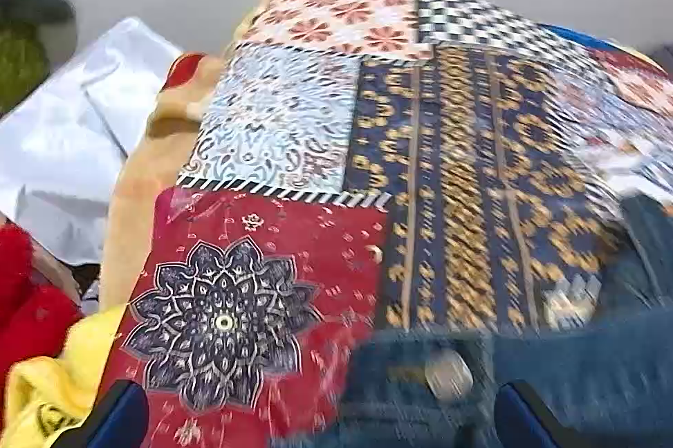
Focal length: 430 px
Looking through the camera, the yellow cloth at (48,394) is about 25cm away.
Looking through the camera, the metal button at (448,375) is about 15cm away.
